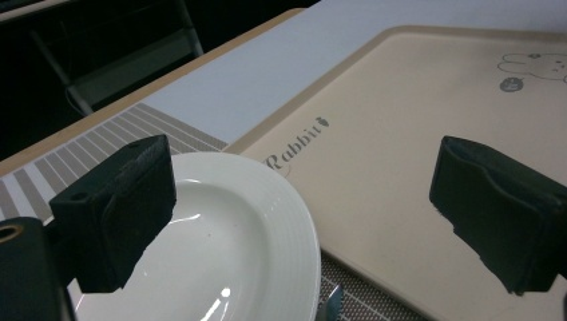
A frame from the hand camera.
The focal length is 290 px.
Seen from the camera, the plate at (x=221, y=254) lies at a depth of 19.5 cm.
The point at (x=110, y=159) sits 7.7 cm from the camera.
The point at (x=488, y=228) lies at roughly 7.1 cm from the camera.
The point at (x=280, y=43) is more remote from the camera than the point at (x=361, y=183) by 28.4 cm.
